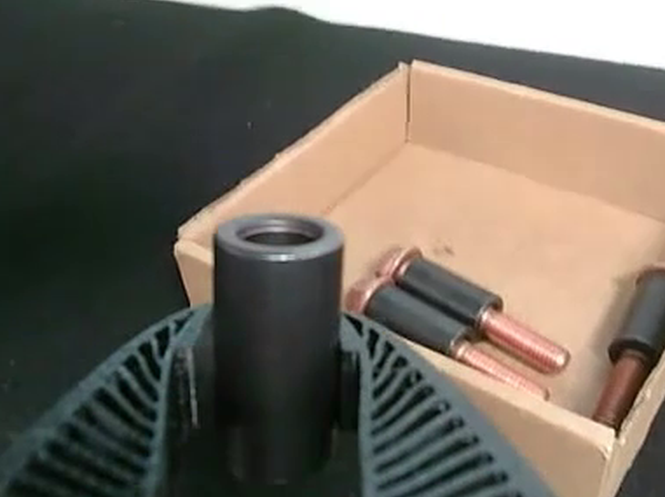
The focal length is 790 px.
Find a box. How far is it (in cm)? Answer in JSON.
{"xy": [582, 178], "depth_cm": 33.2}
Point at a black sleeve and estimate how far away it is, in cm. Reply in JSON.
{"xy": [280, 293], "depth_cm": 11.5}
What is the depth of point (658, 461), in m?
0.23
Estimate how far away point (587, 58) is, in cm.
44.5
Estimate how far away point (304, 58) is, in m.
0.51
